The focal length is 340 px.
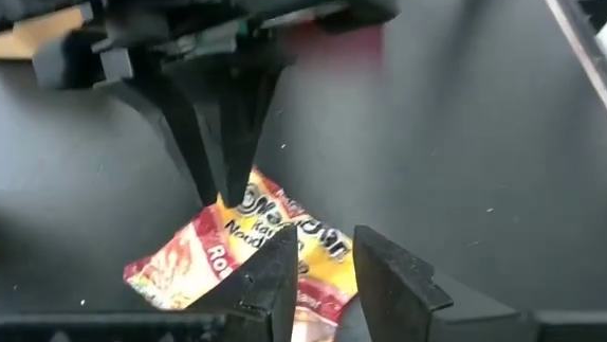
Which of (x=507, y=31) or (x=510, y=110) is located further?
(x=507, y=31)

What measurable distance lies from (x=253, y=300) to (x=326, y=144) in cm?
23.8

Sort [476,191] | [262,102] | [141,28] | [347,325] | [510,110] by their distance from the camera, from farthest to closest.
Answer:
[510,110]
[476,191]
[347,325]
[262,102]
[141,28]

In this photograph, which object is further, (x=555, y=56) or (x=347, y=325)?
(x=555, y=56)

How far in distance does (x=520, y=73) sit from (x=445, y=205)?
0.165 metres

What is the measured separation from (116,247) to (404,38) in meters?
0.329

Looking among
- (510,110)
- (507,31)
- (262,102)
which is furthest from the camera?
(507,31)

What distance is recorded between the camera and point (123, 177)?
0.286m

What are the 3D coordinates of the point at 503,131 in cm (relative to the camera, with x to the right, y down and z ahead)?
(16.8, -3.3, 29.1)

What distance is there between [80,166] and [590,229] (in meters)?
0.404

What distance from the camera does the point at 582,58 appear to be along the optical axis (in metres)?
0.330

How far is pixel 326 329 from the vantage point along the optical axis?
19.6cm

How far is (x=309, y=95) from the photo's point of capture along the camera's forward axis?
323 mm

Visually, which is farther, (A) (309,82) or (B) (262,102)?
(A) (309,82)

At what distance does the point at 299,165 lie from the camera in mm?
283

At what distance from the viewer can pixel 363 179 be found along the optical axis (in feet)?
0.897

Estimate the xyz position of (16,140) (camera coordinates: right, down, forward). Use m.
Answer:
(-0.271, -0.029, 0.314)

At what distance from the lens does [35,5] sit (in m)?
0.106

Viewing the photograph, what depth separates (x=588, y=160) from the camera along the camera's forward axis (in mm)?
273

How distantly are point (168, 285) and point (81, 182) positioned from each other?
0.150 metres

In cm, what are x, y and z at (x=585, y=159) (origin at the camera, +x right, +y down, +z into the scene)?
(22.2, -0.9, 27.4)

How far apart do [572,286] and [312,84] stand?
25.3 cm

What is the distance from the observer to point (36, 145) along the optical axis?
30.9cm
